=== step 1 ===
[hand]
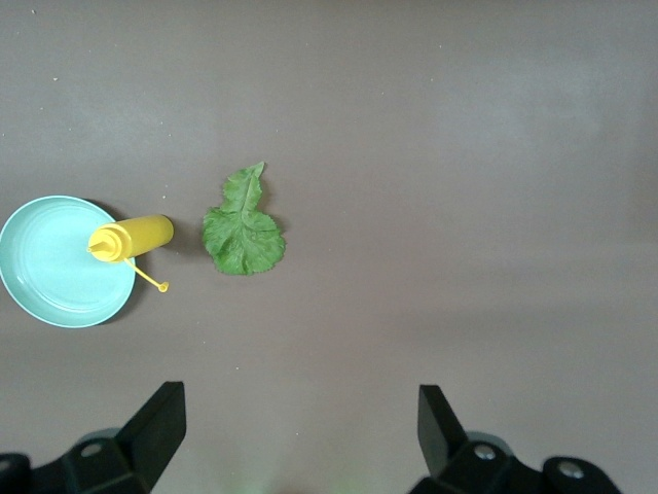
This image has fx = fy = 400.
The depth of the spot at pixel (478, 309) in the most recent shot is 633 mm.
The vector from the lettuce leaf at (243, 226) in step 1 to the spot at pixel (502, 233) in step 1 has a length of 393 mm.
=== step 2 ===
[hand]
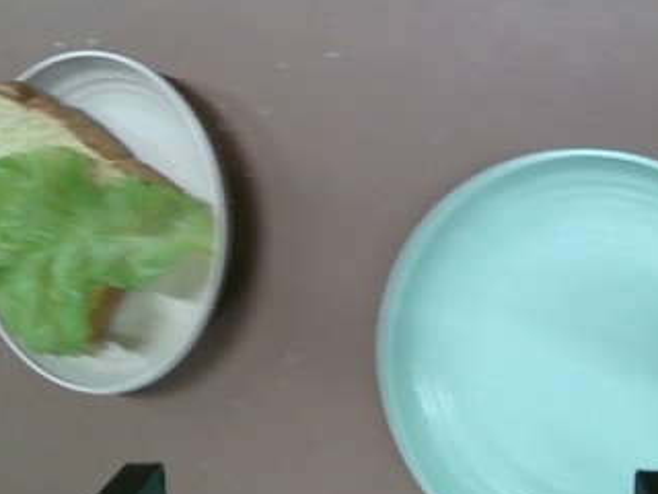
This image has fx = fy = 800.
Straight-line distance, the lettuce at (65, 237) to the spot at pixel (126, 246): 43 mm.
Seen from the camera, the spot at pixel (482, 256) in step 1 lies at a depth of 618 mm.
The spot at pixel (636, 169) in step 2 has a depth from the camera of 328 mm.
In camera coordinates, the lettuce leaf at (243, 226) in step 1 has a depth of 590 mm.
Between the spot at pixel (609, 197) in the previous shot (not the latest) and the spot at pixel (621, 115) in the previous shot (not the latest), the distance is 120 mm.
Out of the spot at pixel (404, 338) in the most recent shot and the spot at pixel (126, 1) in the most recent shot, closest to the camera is the spot at pixel (404, 338) in the most recent shot.
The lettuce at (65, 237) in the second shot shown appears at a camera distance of 488 mm.
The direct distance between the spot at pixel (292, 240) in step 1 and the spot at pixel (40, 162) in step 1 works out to 386 mm.
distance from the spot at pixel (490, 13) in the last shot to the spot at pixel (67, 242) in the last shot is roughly 276 mm
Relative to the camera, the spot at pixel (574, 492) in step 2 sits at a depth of 367 mm.
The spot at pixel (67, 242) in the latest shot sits 488 mm from the camera.
